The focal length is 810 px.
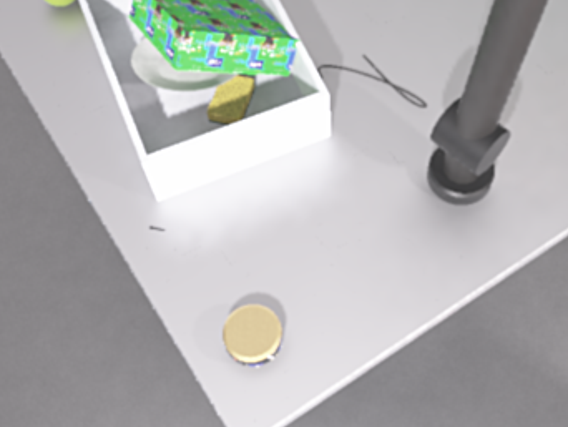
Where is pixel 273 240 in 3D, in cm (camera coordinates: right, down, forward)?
(-1.6, 4.1, 127.9)

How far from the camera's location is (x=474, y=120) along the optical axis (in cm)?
112.2

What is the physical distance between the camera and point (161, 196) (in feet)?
4.319

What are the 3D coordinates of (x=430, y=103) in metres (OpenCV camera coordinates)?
(0.252, -0.187, 1.376)

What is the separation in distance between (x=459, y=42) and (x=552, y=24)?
17.6 centimetres

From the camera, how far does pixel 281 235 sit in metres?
1.282

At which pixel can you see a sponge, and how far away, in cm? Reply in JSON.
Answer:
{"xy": [231, 100], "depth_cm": 136.5}

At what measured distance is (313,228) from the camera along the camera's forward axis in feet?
4.212

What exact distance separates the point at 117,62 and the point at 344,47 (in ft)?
1.314

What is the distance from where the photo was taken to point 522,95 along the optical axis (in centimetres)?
137.3

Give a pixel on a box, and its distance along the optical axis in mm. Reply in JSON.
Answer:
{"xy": [211, 30], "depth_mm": 1217}

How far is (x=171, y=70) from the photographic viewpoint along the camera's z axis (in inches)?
54.79

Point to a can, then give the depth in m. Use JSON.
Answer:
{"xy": [253, 336], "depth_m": 1.174}

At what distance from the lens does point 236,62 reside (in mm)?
1263

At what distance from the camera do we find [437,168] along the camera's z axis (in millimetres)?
1279
